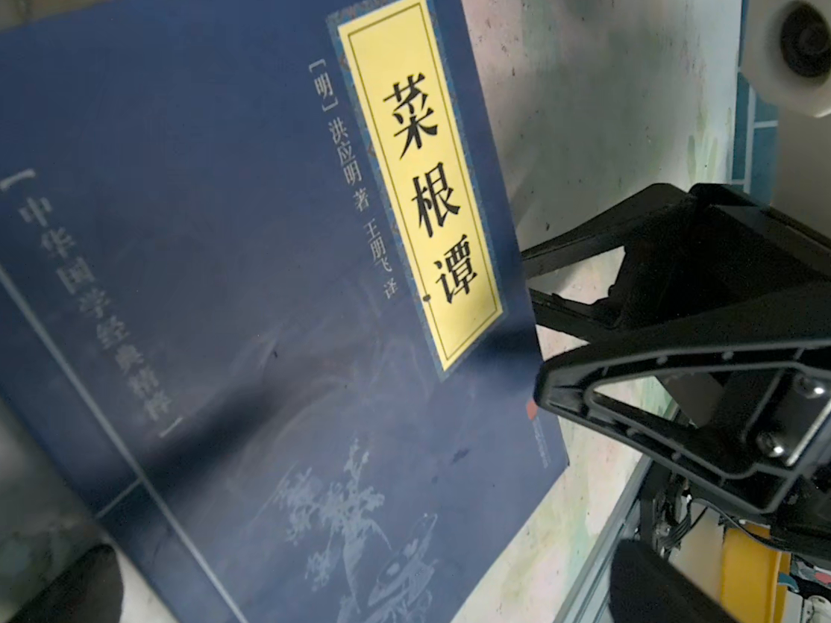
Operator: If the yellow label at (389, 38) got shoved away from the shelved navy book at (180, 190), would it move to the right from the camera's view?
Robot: yes
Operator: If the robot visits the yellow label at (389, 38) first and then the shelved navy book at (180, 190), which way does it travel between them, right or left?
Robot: left
